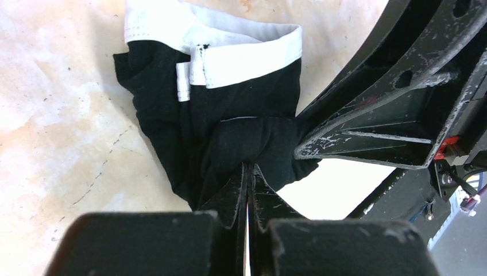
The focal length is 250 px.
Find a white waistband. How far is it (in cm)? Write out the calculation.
Location: (252, 48)
Edges: (124, 30), (289, 63)
Size in pixels = sqrt((289 - 124)^2 + (63 - 30)^2) = 168 px
Real size: about 8.4 cm
Distance = focal length * real size / size in pixels = 250 * 8.4 / 168 = 12.5 cm
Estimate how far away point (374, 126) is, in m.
0.15
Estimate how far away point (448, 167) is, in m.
0.32
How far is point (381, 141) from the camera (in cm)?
15.5
